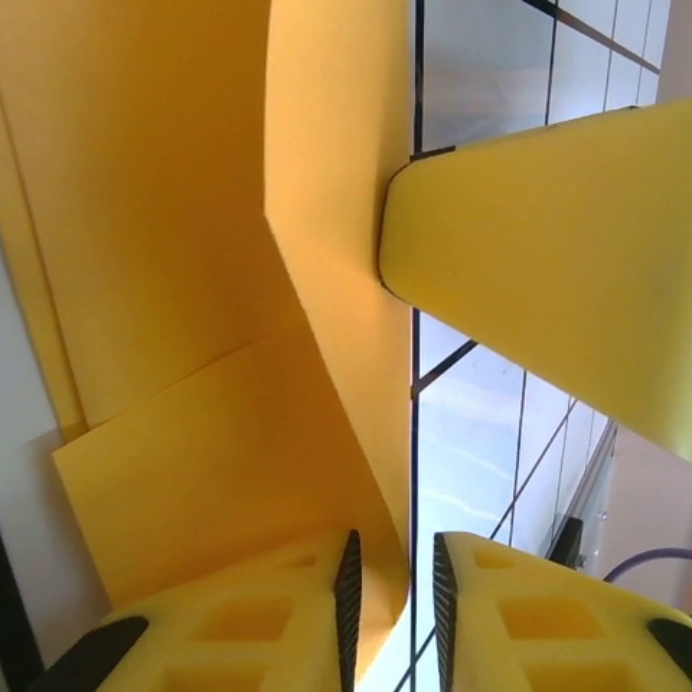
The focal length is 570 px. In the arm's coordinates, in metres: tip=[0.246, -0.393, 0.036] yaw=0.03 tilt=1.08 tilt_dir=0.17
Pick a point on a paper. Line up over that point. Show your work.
Paper: pixel (178, 216)
Going straight down, the gripper lands at: (274, 512)
Offset right in the picture ≈ -0.015 m
Offset up in the picture ≈ 0.055 m
Picture right, in the arm's axes = (cos(yaw), sin(yaw)) = (cos(0.03), sin(0.03)) = (1.000, 0.030)
Picture up, in the arm's axes = (-sin(yaw), cos(yaw)) = (-0.030, 1.000)
Move = offset right · picture right + offset up · picture up = -0.015 · (1.000, 0.030) + 0.055 · (-0.030, 1.000) = (-0.017, 0.055) m
Target = tip + move = (0.246, -0.393) + (-0.017, 0.055) = (0.229, -0.338) m
Distance to move = √((-0.017)² + 0.055²) = 0.058 m
Lined up before moving (within 0.02 m)? 0.058 ≥ 0.02, so no
